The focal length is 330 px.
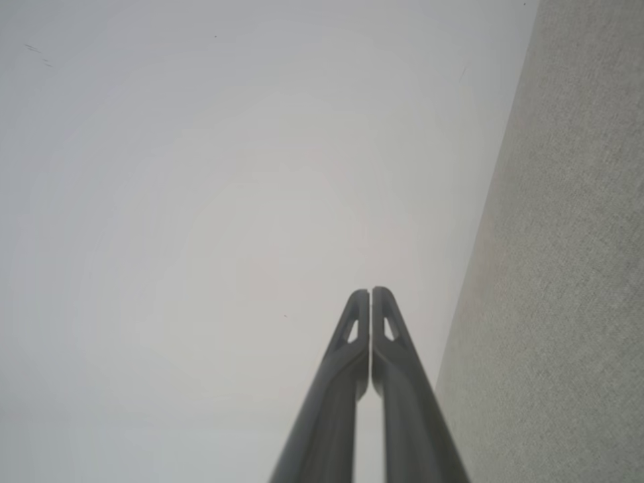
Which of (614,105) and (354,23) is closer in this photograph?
(614,105)

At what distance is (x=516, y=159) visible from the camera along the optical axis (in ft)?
0.979

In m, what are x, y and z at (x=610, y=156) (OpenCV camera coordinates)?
(0.161, -0.048, 0.163)

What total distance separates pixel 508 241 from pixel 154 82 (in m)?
0.509

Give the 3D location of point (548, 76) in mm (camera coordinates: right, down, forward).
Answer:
(183, -134, 242)

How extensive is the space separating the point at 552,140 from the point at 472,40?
1.015ft

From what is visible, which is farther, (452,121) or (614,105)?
(452,121)

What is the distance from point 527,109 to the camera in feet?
0.914

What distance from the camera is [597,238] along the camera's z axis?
17.2cm

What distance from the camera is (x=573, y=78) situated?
204mm

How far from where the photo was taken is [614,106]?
16.1 cm

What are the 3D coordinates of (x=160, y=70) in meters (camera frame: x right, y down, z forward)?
(-0.222, -0.238, 0.481)

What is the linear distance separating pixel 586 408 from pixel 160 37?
60.3 centimetres

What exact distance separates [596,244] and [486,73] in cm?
39.7

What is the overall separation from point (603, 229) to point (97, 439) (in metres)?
1.090

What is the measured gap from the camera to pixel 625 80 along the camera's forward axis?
0.502ft

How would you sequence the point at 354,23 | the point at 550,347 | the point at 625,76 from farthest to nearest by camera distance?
the point at 354,23
the point at 550,347
the point at 625,76

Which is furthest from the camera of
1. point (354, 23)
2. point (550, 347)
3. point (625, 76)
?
point (354, 23)

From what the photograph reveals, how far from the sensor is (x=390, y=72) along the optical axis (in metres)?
0.472

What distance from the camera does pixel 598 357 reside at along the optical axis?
168mm

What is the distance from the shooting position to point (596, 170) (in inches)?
6.92

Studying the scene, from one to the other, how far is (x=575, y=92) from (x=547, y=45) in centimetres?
7.6

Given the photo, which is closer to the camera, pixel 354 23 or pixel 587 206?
pixel 587 206
